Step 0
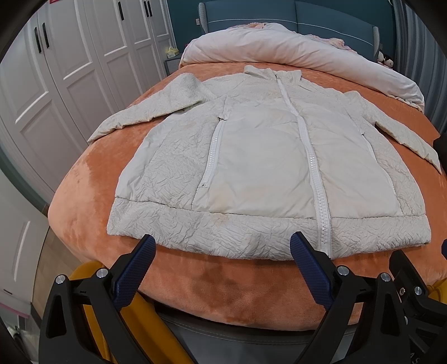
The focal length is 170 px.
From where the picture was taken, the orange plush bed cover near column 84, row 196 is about 275 millimetres away.
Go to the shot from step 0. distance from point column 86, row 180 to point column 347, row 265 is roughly 507 millimetres
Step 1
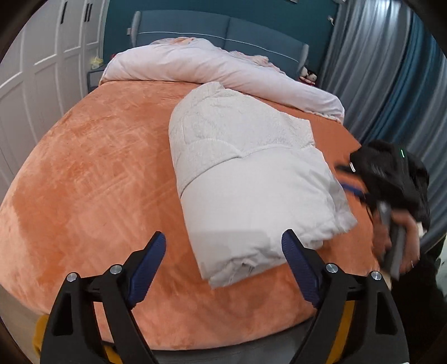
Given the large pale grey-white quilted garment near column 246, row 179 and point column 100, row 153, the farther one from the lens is point column 100, row 153.
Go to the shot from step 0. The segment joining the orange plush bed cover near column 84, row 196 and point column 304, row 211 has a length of 397 millimetres.
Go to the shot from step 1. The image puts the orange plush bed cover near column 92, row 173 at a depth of 293 millimetres.
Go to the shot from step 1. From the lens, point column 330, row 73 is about 1479 millimetres away.
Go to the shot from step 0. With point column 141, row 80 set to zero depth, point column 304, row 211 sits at -1065 millimetres.
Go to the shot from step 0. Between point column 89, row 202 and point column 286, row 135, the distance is 380 millimetres.
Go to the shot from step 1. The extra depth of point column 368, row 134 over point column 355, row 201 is 715 millimetres.
